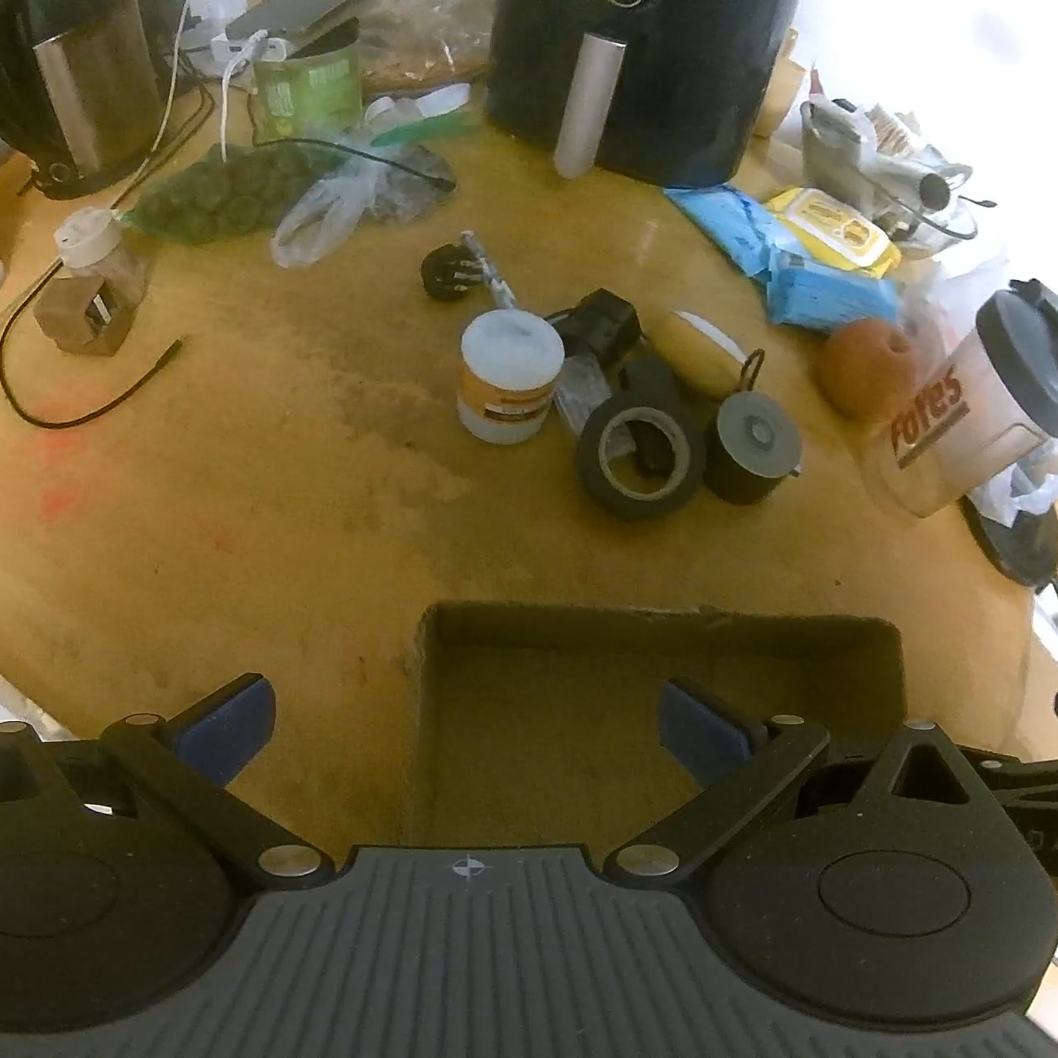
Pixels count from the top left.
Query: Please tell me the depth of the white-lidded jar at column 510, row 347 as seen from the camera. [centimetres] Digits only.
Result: 30.4
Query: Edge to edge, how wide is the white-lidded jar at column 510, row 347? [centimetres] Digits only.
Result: 4.9
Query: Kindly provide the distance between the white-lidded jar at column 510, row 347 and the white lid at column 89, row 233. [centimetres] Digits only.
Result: 29.5
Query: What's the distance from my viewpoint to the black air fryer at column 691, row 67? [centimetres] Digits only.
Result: 34.4
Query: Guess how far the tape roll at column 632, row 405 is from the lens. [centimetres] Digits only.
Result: 32.0
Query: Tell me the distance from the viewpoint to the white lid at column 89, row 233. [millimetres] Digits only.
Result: 308
